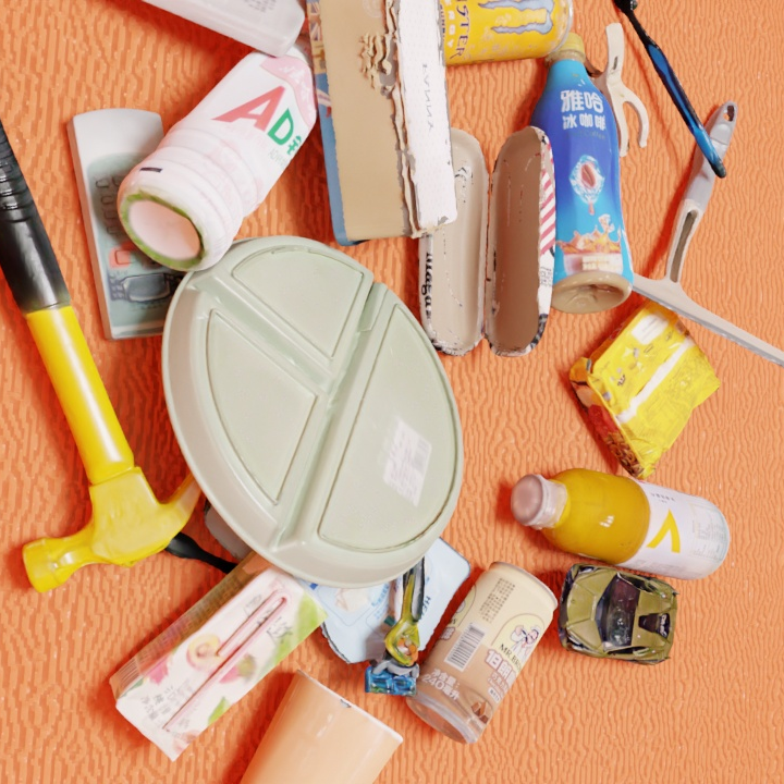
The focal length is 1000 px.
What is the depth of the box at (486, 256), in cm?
69.6
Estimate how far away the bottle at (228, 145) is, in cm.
60.1
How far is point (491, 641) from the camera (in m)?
0.660
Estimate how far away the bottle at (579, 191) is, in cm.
73.7
